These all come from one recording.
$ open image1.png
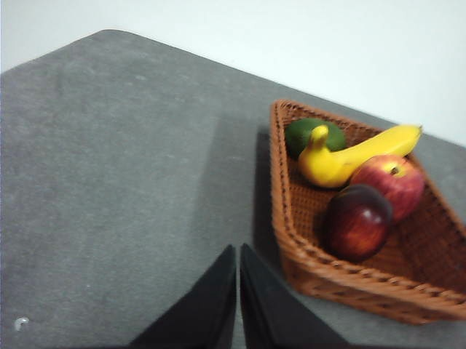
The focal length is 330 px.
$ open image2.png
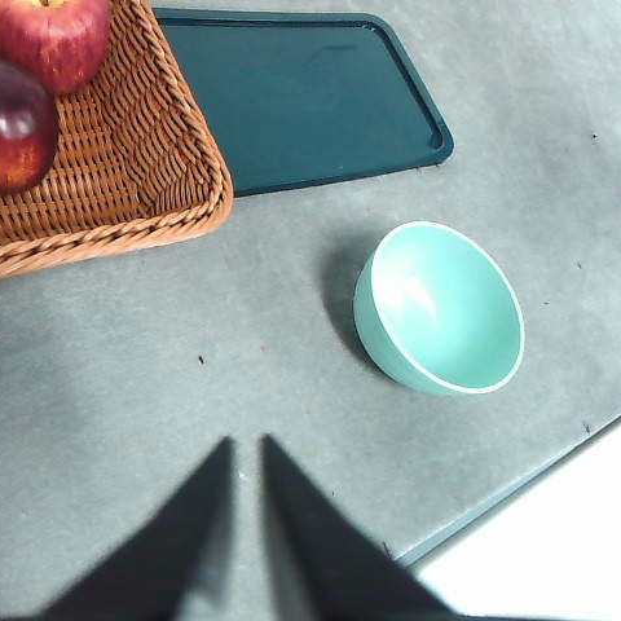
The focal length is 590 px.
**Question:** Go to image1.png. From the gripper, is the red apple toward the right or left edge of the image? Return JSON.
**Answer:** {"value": "right"}

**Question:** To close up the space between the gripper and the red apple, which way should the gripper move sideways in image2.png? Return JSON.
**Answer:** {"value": "left"}

